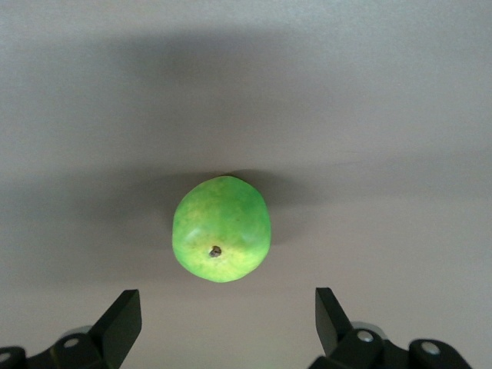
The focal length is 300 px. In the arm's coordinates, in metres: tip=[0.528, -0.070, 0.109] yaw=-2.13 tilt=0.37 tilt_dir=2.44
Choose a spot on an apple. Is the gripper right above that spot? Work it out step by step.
Apple: at (221, 229)
Where the gripper would land: (235, 237)
Error right in the picture ~ -0.010 m
Error up in the picture ~ 0.006 m
Picture right, in the arm's axes = (cos(yaw), sin(yaw)) = (cos(-2.13), sin(-2.13)) = (-0.531, -0.848)
Picture up, in the arm's axes = (-sin(yaw), cos(yaw)) = (0.848, -0.531)
Move = error right * picture right + error up * picture up = -0.010 * (-0.531, -0.848) + 0.006 * (0.848, -0.531) = (0.010, 0.005) m
Target = tip + move = (0.528, -0.070) + (0.010, 0.005) = (0.538, -0.065) m
Distance to move = sqrt(0.010**2 + 0.005**2) = 0.011 m
Lined up (within 0.02 m)? 0.011 < 0.02, so yes
